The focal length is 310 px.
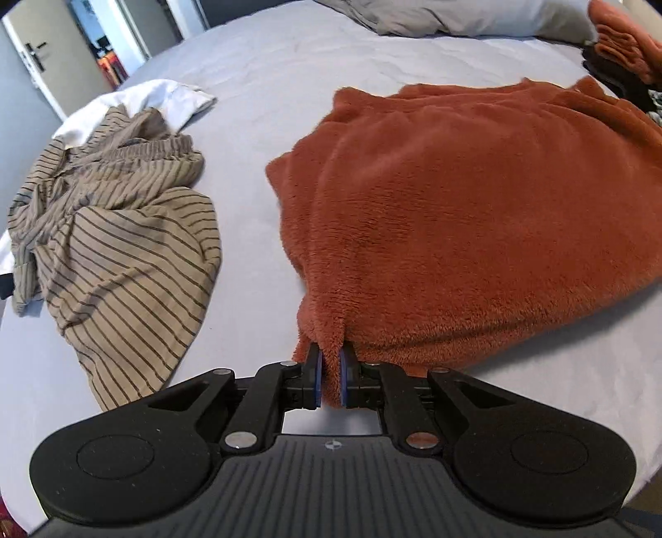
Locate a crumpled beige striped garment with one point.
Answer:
(116, 231)

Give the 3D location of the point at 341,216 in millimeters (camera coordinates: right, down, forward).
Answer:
(4, -30, 154)

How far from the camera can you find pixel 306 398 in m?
0.098

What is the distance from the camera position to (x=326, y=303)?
0.462 feet

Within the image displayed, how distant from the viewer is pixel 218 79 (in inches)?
19.42

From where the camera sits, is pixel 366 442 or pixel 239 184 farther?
pixel 239 184

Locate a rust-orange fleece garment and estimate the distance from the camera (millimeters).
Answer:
(475,206), 155 millimeters

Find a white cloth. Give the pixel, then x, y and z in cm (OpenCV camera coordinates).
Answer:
(165, 97), at (-25.3, -27.0, 35.6)

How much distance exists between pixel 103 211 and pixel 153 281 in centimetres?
9.4

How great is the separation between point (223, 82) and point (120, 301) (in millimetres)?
470

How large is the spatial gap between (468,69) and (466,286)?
1.384 ft

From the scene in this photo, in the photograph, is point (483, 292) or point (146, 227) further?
point (146, 227)

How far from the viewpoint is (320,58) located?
0.451 m

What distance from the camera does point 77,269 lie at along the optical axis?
22.4cm

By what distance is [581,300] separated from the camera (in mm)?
129

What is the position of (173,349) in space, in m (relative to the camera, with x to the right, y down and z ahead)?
(-0.121, 0.055, 0.206)

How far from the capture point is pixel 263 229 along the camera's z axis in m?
0.253

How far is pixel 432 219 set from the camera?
153 millimetres

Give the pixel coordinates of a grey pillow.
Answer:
(455,16)

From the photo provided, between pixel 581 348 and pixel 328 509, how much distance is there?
0.202 m

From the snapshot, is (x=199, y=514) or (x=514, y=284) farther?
(x=514, y=284)

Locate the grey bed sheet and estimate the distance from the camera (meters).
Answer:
[257, 83], 0.433 meters
